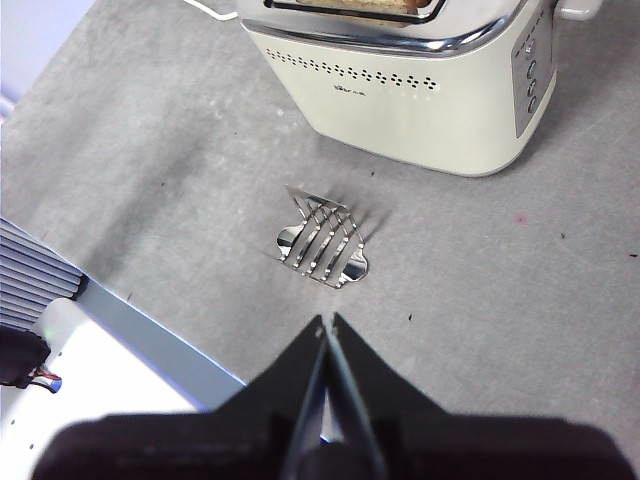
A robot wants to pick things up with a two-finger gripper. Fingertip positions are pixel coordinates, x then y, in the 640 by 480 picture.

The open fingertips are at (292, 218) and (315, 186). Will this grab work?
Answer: Yes

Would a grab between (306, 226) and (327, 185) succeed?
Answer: Yes

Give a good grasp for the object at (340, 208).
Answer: [[301, 224], [332, 188]]

